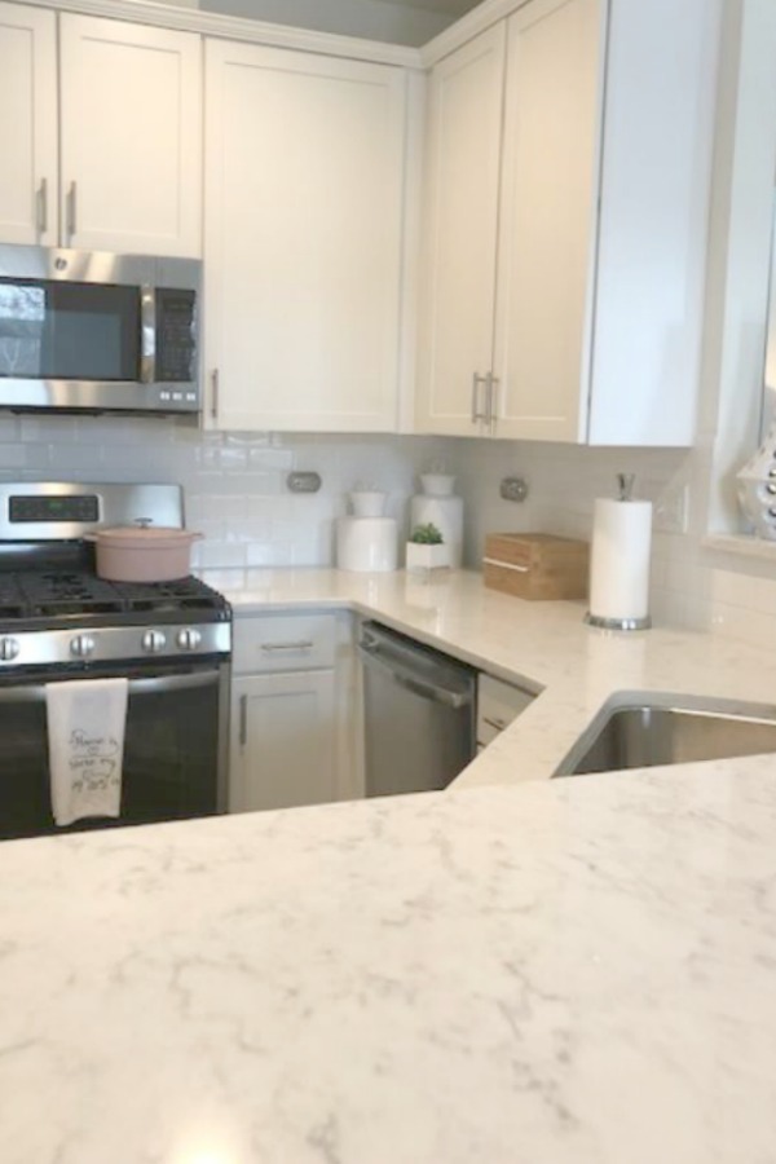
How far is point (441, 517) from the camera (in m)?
3.494
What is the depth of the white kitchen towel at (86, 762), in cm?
249.0
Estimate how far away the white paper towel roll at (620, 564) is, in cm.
251.0
